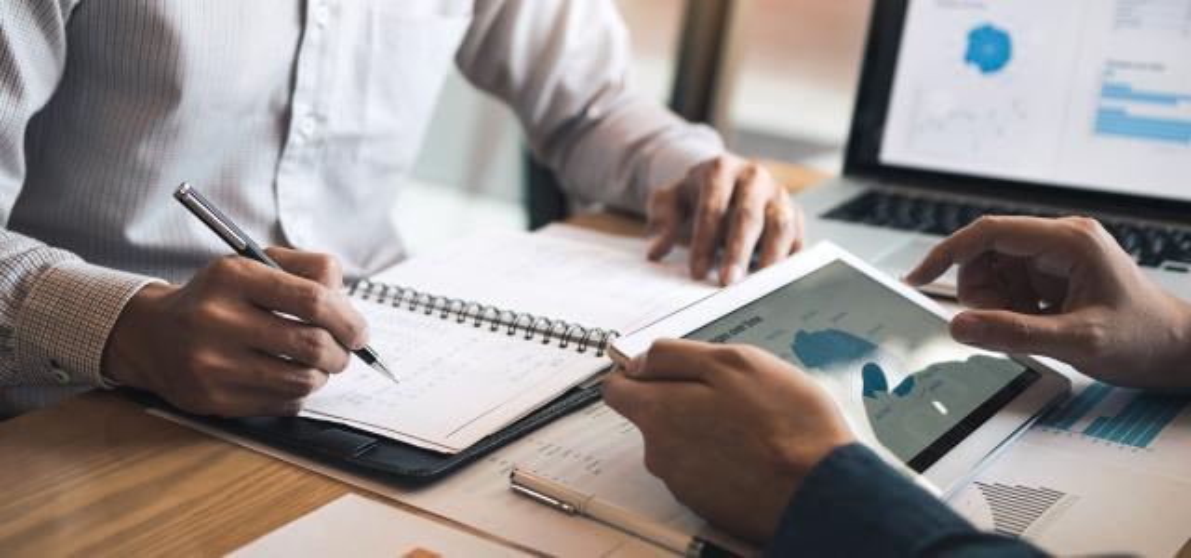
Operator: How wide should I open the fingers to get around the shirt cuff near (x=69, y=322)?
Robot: Something like 66 millimeters.
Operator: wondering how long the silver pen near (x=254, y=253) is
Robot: 133 millimeters.
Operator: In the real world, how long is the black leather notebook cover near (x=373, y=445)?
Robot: I'd put the black leather notebook cover near (x=373, y=445) at 206 millimeters.
